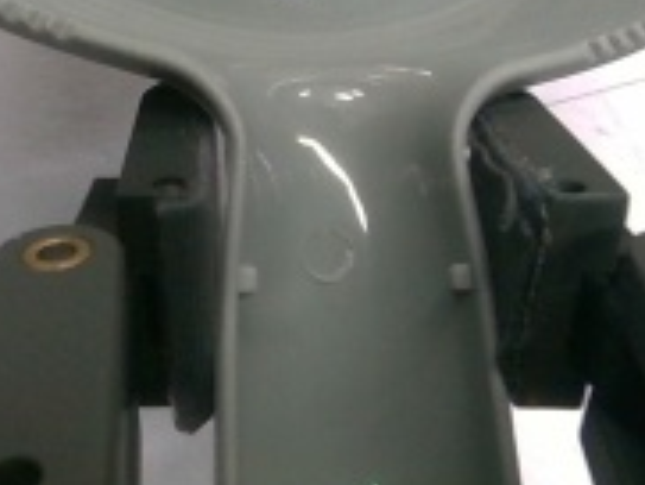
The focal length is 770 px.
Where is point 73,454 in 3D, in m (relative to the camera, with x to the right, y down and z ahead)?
(-0.018, 0.015, 0.055)

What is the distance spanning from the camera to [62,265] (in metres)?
0.075

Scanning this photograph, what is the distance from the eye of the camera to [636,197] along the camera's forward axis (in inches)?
7.75

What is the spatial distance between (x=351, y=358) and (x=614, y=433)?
0.098 feet

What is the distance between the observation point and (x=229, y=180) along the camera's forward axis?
3.74 inches

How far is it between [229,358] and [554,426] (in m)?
0.101

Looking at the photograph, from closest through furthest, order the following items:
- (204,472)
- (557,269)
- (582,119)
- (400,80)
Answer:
(557,269)
(400,80)
(204,472)
(582,119)

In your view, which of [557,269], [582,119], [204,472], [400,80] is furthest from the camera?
[582,119]

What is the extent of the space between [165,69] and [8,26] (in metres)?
0.019

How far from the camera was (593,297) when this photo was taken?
8.6 centimetres

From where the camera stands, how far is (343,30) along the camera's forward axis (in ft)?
0.403

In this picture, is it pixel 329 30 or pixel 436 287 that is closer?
pixel 436 287

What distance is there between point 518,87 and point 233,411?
56 millimetres

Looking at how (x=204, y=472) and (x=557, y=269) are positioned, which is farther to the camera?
(x=204, y=472)

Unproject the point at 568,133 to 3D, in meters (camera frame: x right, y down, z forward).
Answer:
(0.030, -0.013, 0.095)

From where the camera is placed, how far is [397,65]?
10.8 cm

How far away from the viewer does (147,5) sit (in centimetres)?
11.8

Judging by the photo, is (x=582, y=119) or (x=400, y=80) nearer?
(x=400, y=80)

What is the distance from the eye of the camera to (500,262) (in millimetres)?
92

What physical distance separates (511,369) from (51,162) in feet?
0.357

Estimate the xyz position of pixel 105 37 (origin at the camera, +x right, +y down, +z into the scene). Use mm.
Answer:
(-27, -25, 92)

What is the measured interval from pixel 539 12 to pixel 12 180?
0.349 ft

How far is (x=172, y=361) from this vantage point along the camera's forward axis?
8.6 centimetres
